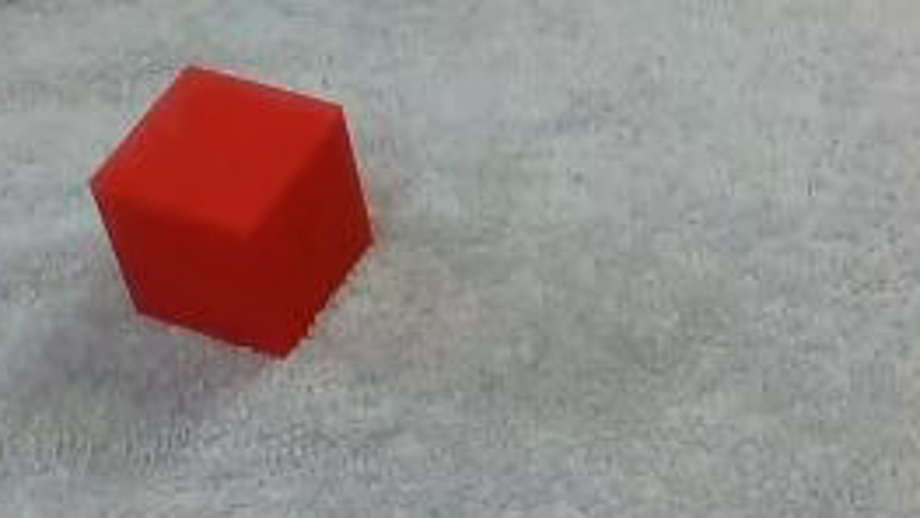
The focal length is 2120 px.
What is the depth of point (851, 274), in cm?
44.4
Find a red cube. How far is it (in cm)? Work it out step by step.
Pixel: (232, 204)
Edges: (107, 164), (366, 251)
Size in the image = √((366 - 107)² + (251 - 164)²) = 273 px
Physical size ≈ 5.9 cm
Distance from the camera = focal length · physical size / size in the image = 2120 · 5.9 / 273 = 45.8 cm
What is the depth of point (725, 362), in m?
0.431
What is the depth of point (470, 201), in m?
0.470
